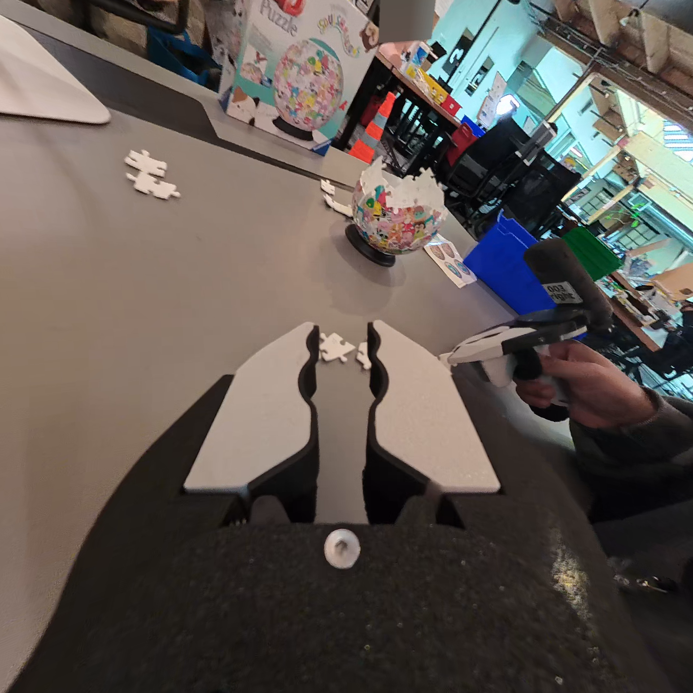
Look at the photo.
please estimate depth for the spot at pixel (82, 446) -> The distance between the lens and the spot at pixel (82, 446) is 5.5 inches.
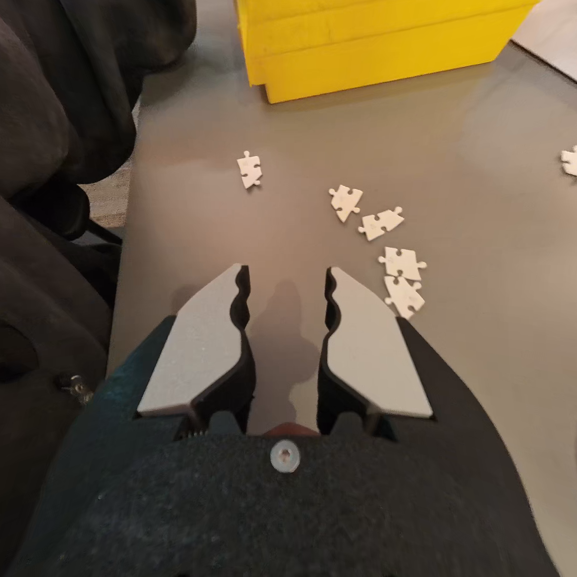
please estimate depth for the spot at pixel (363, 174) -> The distance between the lens and the spot at pixel (363, 174) is 9.8 inches.
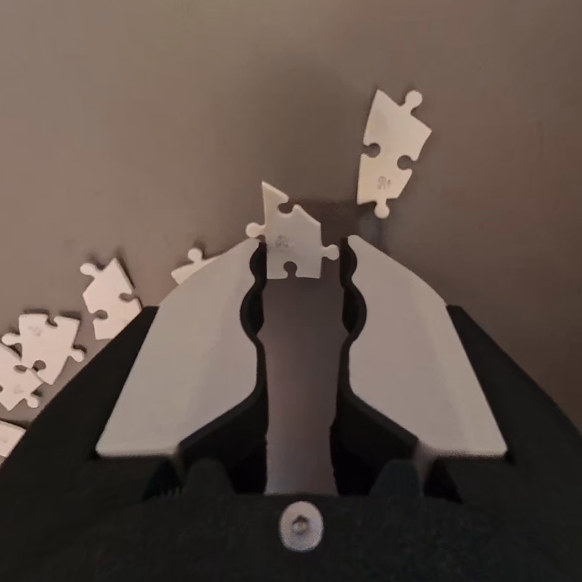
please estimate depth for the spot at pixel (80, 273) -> The distance between the lens and the spot at pixel (80, 273) is 6.4 inches.
